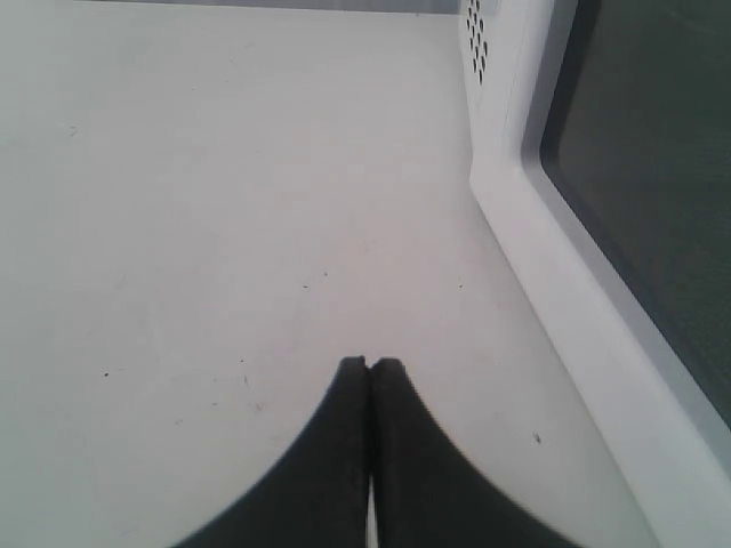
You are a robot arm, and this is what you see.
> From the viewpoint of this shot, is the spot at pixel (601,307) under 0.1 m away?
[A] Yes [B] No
B
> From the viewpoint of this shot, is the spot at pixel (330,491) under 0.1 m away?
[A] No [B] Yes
B
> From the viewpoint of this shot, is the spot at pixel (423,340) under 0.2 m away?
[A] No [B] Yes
A
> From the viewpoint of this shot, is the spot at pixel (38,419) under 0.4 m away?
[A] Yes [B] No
A
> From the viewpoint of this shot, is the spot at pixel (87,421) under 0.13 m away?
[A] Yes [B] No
B
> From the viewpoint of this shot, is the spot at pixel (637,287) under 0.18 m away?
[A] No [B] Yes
A
